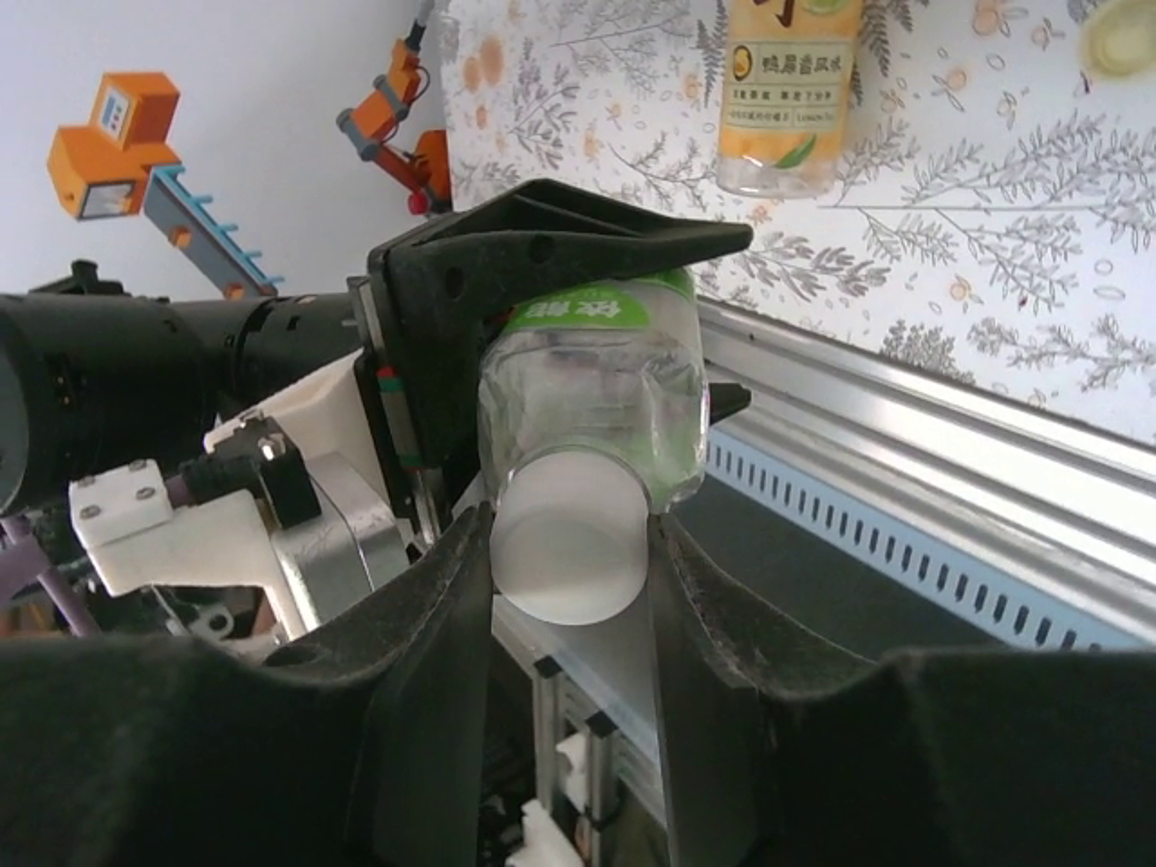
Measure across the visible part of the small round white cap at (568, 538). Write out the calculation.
Actual span ~ 3.4 cm
Endpoints: (568, 452), (568, 625)
Apparent span = 625 - 452 = 173 px
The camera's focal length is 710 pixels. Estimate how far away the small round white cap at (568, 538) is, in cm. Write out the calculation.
Distance = focal length * actual span / apparent span = 710 * 3.4 / 173 = 14.0 cm
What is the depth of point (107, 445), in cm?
18.7
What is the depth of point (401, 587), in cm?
9.8
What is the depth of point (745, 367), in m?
0.483
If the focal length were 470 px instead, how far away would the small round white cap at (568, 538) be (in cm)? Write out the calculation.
Distance = focal length * actual span / apparent span = 470 * 3.4 / 173 = 9.2 cm
